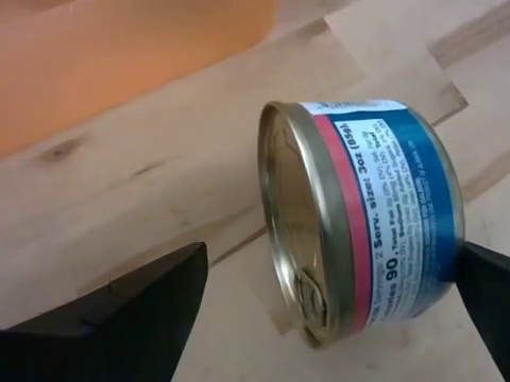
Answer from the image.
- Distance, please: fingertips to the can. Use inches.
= 1.1
